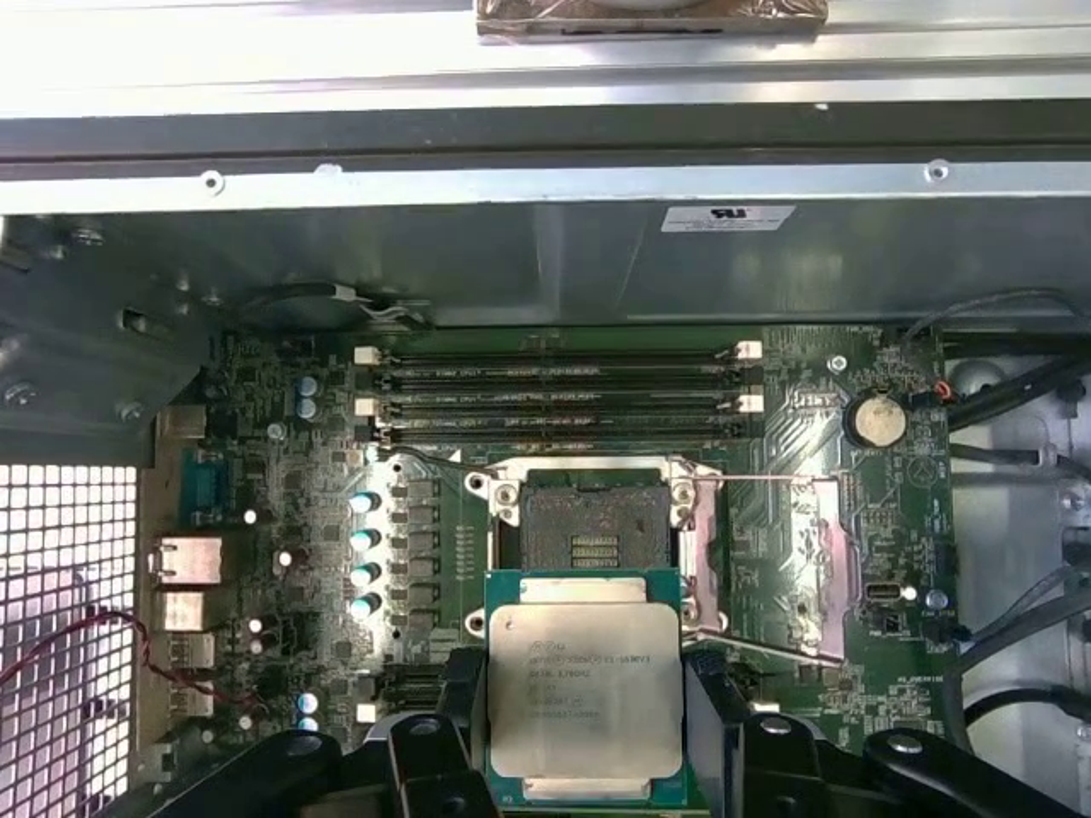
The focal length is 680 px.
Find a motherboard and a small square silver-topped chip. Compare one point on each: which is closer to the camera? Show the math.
Motherboard: at (369, 476), depth ≈ 27.2 cm
Small square silver-topped chip: at (585, 677), depth ≈ 15.1 cm
Depths: 15.1 < 27.2
Closer to the camera: small square silver-topped chip
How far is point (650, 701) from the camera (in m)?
0.149
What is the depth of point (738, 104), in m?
0.126
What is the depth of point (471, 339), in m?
0.276
